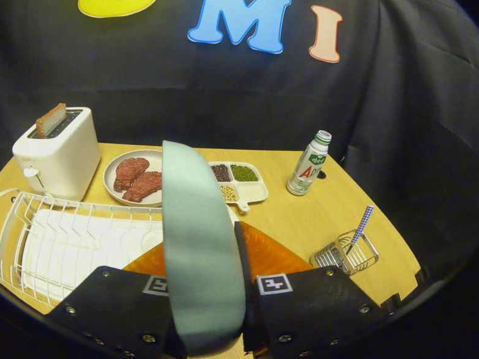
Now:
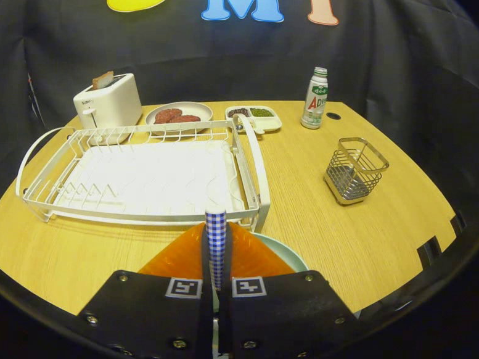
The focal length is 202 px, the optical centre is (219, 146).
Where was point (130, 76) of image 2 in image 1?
[86, 113]
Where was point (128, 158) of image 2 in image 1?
[87, 232]
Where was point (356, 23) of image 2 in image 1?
[355, 61]
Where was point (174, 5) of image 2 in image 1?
[158, 16]
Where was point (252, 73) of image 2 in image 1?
[233, 112]
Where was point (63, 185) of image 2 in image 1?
[22, 262]
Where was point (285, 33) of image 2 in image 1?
[280, 67]
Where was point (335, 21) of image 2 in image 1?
[336, 58]
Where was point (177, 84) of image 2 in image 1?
[144, 119]
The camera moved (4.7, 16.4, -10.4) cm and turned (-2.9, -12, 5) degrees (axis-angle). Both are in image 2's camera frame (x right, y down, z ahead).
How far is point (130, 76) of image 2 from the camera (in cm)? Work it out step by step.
Match in image 1: (86, 113)
Lens distortion: too large to triangulate
Estimated depth ≈ 52.4 cm
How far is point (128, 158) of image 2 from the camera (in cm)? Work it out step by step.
Match in image 1: (87, 232)
Lens distortion: too large to triangulate
Estimated depth ≈ 43.7 cm
